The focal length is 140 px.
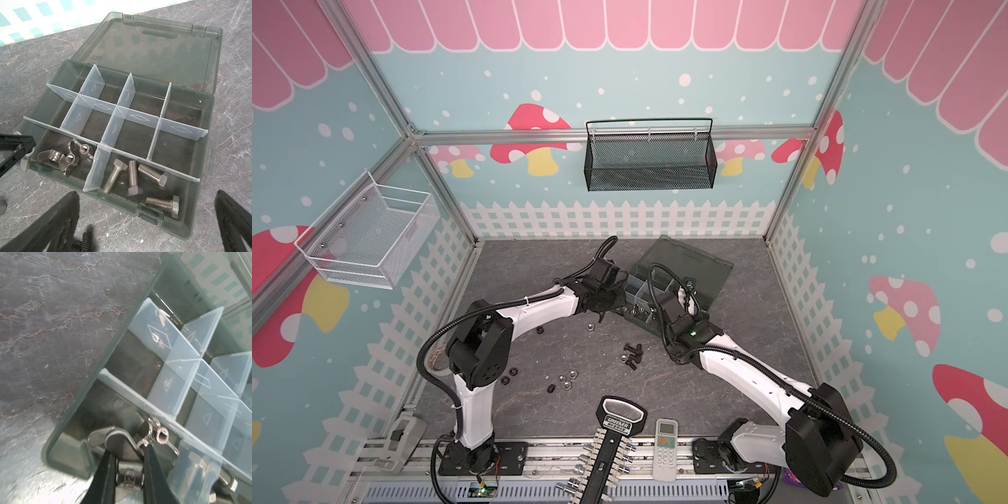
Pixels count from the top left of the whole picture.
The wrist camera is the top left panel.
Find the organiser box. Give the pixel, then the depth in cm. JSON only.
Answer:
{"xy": [202, 168], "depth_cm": 18.2}

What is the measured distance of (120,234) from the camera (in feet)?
0.730

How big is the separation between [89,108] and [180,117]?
0.180 metres

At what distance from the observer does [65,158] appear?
0.264 metres

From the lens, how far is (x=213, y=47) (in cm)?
29.4

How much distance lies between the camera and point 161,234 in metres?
0.209

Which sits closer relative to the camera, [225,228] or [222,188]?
[225,228]

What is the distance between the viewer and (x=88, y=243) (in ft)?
0.715

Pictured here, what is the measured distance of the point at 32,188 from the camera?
0.281 m

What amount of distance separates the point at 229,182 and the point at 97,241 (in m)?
0.222

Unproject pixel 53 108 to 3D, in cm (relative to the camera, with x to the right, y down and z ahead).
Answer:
(-14.2, -3.5, 30.9)

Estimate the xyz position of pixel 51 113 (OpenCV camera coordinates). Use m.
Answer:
(-0.146, -0.023, 0.310)

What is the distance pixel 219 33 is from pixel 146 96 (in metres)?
0.232

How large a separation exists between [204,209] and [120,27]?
42.9cm

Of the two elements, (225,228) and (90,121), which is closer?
(225,228)

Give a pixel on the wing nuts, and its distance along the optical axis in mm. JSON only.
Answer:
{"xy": [67, 159], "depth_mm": 264}

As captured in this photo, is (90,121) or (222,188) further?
(90,121)

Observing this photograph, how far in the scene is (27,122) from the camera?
0.895 ft

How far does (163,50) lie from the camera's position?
0.323 metres
